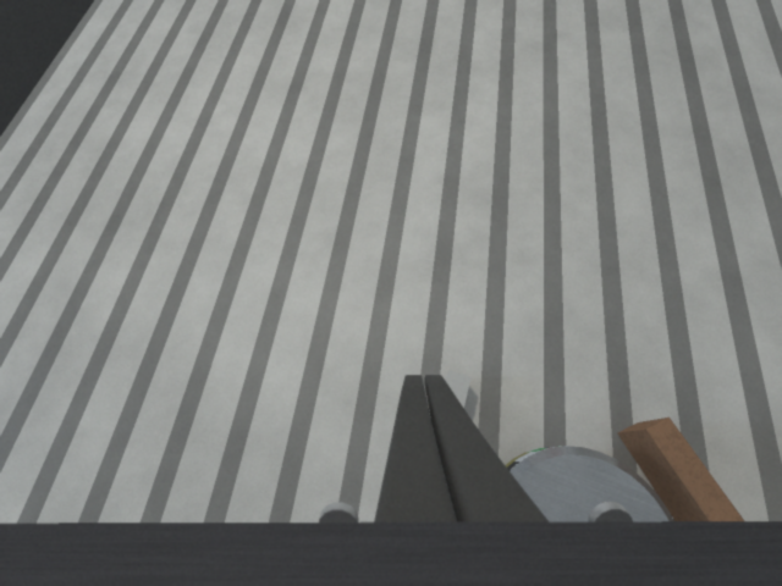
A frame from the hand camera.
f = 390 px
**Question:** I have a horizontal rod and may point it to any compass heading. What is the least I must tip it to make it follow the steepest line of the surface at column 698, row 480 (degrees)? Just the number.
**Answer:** 0

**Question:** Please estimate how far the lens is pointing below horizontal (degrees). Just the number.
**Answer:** 66

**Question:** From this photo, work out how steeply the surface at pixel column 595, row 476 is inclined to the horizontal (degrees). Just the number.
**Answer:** 0

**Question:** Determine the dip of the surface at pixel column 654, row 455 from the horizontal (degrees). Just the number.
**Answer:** 90

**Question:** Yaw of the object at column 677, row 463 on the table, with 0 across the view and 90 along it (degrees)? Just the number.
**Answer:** 66

